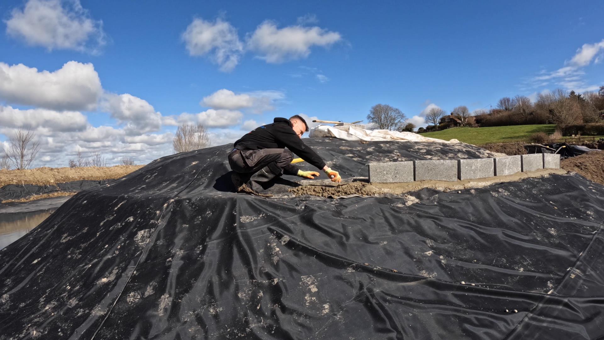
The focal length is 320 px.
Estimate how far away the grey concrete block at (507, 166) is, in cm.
421.1
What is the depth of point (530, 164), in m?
4.61
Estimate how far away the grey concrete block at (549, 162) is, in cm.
495.7
